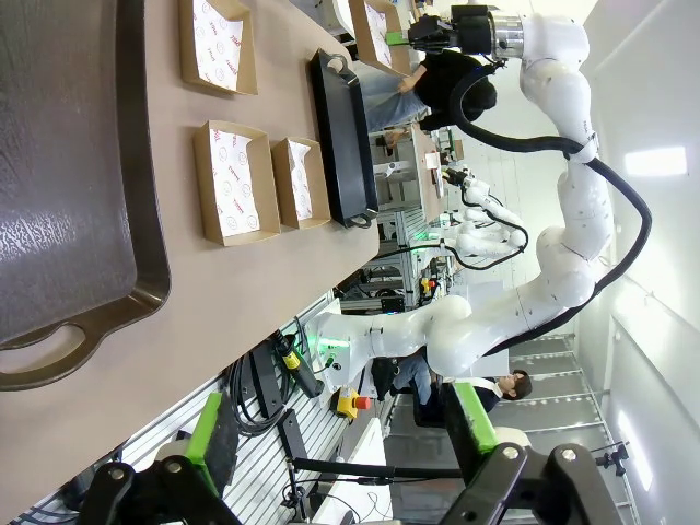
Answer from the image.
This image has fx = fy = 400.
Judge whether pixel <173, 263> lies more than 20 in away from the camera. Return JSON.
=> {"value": false}
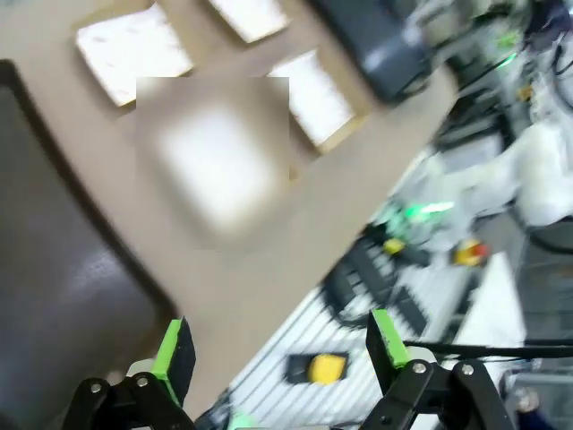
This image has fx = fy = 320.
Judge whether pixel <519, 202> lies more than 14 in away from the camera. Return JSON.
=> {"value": true}
